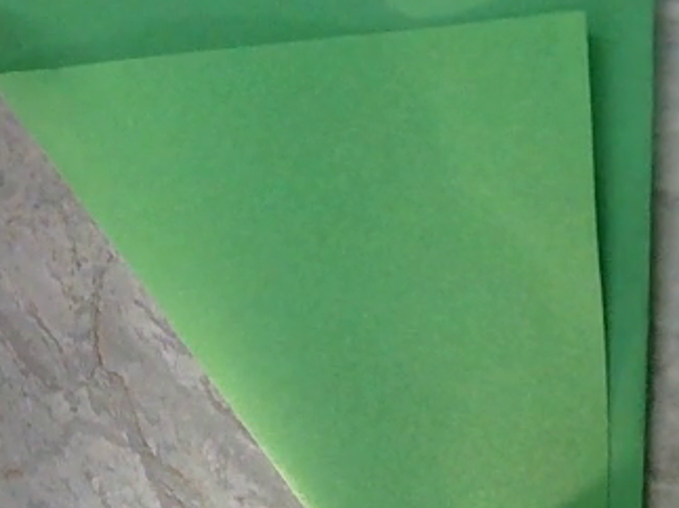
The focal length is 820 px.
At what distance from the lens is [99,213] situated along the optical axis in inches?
4.78

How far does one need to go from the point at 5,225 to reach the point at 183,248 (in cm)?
5.8

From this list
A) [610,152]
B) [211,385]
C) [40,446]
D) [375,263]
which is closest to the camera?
[610,152]

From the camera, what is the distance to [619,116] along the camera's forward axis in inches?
2.57

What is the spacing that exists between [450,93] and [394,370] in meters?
0.030

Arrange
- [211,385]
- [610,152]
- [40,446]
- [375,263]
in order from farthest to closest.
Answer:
[40,446] → [211,385] → [375,263] → [610,152]

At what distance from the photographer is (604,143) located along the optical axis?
67mm

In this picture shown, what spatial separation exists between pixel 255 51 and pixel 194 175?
18 millimetres

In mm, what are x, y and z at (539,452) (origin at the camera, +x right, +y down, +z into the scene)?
(19, 19, 76)

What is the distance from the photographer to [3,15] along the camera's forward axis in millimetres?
134

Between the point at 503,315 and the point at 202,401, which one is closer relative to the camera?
the point at 503,315

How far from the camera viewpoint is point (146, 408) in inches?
5.11

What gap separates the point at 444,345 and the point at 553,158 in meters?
0.023

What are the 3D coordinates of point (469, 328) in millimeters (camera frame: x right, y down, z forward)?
(13, 7, 79)

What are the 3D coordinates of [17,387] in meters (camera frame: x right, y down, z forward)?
(-0.061, 0.026, 0.163)

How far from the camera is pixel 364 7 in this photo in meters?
0.082

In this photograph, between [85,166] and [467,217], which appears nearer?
[467,217]

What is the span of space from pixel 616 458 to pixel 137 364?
0.081 m

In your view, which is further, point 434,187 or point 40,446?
point 40,446

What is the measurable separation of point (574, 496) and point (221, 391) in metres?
0.056

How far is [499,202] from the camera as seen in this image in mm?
74

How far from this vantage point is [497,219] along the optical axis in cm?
7.5

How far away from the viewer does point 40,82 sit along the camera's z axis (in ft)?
0.418
